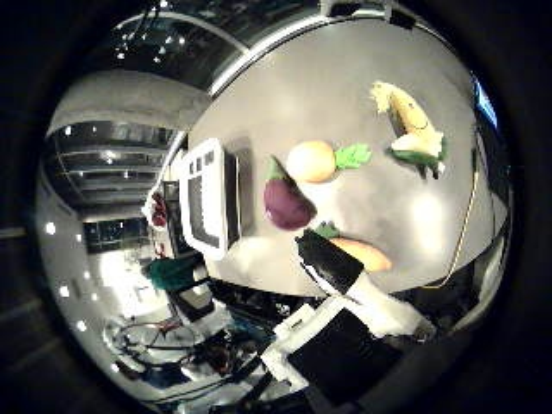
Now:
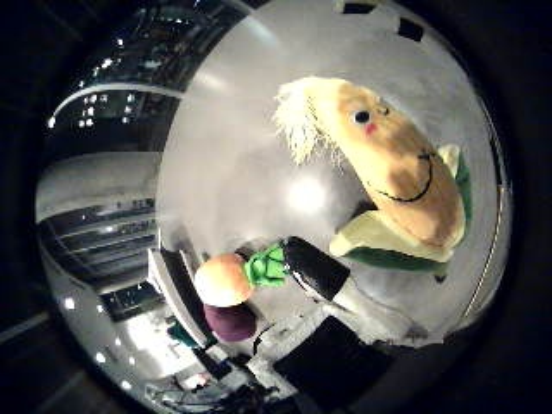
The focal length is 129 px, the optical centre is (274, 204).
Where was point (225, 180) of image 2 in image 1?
[325, 108]
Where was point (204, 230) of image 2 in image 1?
[282, 138]
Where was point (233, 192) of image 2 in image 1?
[331, 115]
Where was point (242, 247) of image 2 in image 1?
hidden
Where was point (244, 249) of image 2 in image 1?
hidden
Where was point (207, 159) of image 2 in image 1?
[309, 93]
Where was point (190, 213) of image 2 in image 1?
[266, 125]
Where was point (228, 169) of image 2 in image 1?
[330, 103]
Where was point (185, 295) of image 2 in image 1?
[228, 194]
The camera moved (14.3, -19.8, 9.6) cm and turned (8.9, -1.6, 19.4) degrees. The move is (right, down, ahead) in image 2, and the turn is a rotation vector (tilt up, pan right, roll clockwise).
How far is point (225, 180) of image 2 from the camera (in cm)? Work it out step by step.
Match in image 1: (325, 108)
Lens distortion: too large to triangulate
Depth ~ 21.7 cm
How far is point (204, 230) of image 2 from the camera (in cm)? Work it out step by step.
Match in image 1: (282, 138)
Lens distortion: too large to triangulate
Depth ~ 28.1 cm
